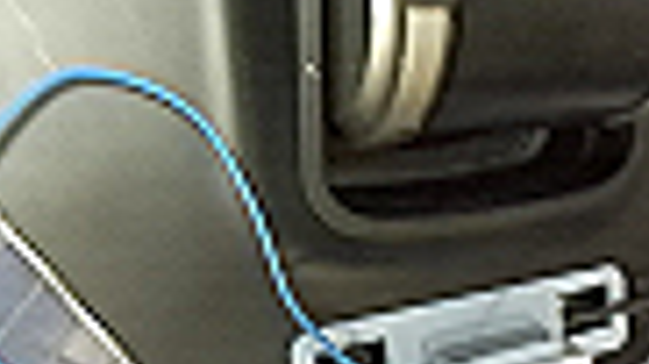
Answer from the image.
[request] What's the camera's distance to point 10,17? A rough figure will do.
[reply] 0.27 metres
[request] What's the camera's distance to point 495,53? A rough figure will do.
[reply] 0.26 metres
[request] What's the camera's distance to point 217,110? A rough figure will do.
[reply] 0.31 metres
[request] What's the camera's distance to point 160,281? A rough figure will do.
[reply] 0.30 metres
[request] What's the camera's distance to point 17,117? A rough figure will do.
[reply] 0.28 metres
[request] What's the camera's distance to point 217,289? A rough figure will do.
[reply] 0.31 metres
